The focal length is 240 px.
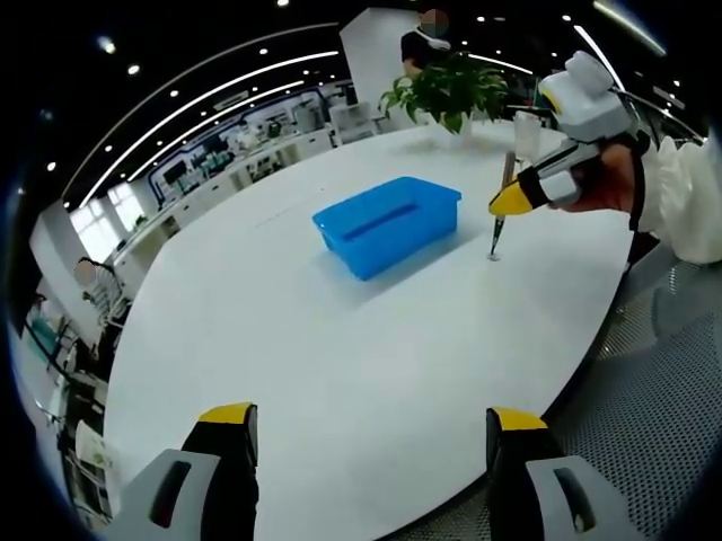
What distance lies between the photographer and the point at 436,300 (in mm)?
232

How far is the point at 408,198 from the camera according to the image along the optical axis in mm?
364

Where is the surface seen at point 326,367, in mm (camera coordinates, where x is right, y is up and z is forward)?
(-44, -68, 204)

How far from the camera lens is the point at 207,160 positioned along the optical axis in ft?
11.95

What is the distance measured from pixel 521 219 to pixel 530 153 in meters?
0.42

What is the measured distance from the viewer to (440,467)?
12.8 centimetres

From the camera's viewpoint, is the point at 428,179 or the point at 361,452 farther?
the point at 428,179

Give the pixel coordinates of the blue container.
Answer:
[386, 223]

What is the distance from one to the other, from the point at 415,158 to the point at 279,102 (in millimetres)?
5386

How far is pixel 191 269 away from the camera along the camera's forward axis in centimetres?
43.5

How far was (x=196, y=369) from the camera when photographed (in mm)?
229

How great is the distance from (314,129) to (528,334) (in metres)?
3.36

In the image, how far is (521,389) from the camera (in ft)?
0.49

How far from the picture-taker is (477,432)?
139 millimetres

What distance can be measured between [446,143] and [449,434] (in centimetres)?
78.2

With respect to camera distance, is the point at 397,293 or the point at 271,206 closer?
the point at 397,293

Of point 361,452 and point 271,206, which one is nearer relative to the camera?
point 361,452

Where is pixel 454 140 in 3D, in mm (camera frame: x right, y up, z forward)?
(247, 478, 607)
